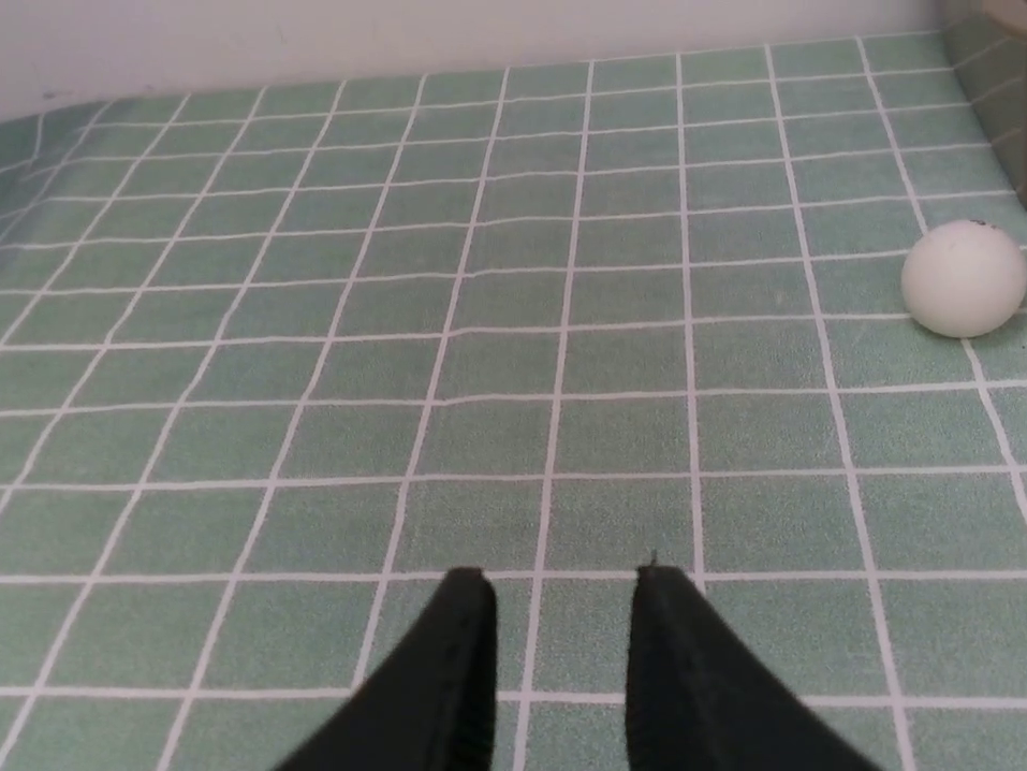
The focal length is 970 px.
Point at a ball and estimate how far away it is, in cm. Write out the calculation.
Location: (965, 270)
Endpoints: (964, 220), (964, 337)
Size in the image = 337 - 220 = 117 px
True size ≈ 4.0 cm
Depth = focal length · true size / size in the image = 970 · 4.0 / 117 = 33.2 cm
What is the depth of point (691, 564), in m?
0.287
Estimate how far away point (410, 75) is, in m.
0.559
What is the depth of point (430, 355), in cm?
37.1
